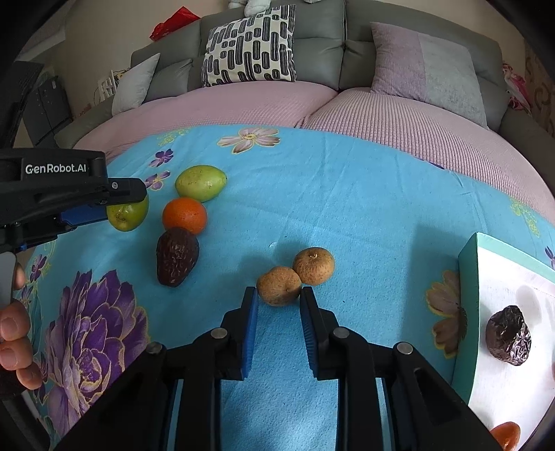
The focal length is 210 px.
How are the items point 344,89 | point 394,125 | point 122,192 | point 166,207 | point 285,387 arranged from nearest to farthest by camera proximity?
1. point 285,387
2. point 122,192
3. point 166,207
4. point 394,125
5. point 344,89

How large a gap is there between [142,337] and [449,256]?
9.64 inches

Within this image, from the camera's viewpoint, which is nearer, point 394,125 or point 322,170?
point 322,170

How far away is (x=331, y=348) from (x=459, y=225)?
0.183 m

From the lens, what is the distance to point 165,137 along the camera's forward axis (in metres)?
0.323

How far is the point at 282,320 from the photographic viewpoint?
12.3 centimetres

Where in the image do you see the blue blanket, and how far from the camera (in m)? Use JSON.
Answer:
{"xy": [347, 193], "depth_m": 0.187}

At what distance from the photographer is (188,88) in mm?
877

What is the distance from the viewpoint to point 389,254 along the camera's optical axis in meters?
0.144

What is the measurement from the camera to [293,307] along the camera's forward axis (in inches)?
5.05

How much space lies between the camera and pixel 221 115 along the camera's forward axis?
40.5cm

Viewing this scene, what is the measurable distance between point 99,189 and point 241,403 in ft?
0.495

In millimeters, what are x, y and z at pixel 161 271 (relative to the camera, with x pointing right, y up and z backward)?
(-81, -23, -133)

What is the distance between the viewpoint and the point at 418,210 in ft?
0.547

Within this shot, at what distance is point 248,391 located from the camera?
95 mm

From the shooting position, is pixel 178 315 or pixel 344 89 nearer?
pixel 178 315

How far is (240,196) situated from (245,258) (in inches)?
2.80

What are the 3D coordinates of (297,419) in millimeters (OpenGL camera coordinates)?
(11, -96, -82)

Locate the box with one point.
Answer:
(468, 278)
